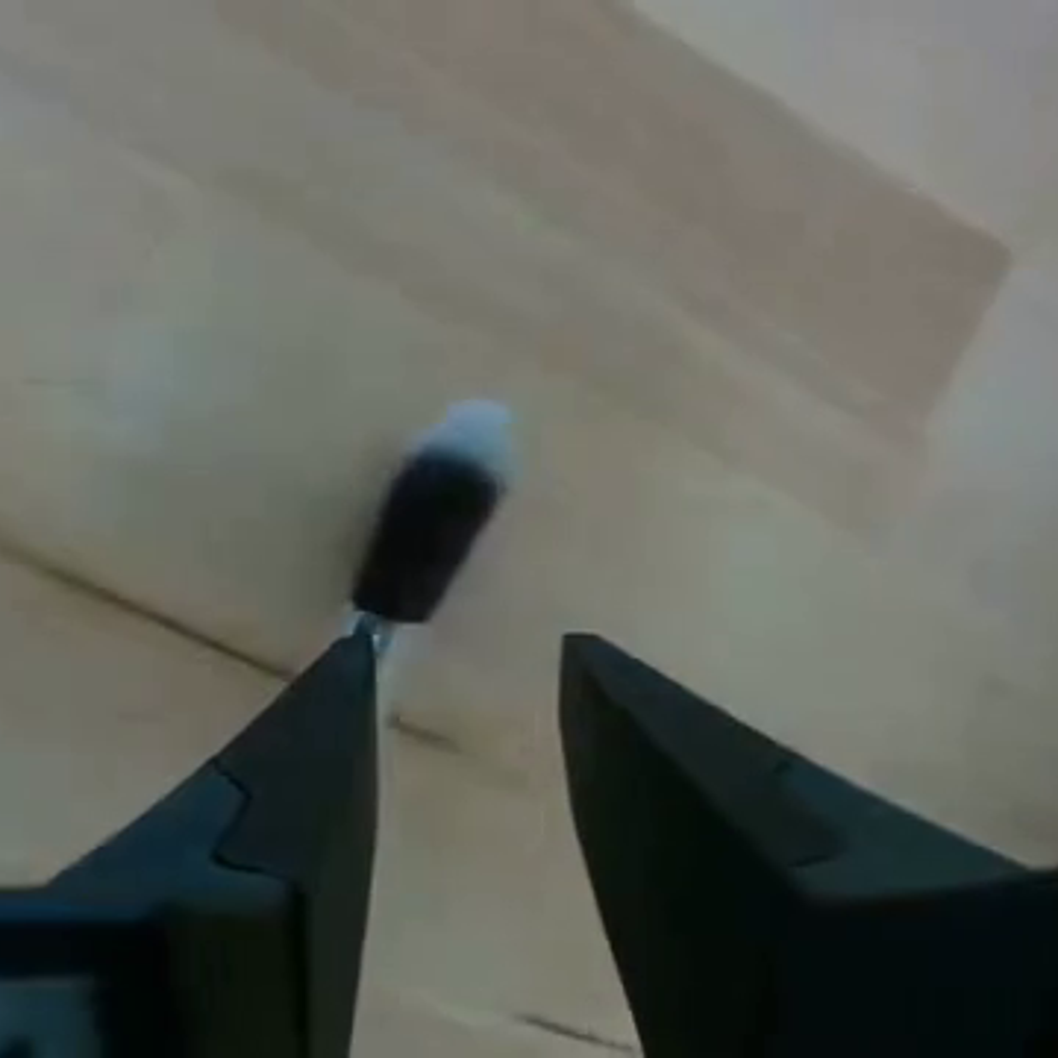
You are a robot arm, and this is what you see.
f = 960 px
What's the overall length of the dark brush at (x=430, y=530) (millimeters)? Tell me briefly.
Looks like 32 mm.
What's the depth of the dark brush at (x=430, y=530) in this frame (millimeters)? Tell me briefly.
123 mm from the camera.
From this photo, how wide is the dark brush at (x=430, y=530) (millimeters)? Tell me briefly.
I'd put it at 13 mm.
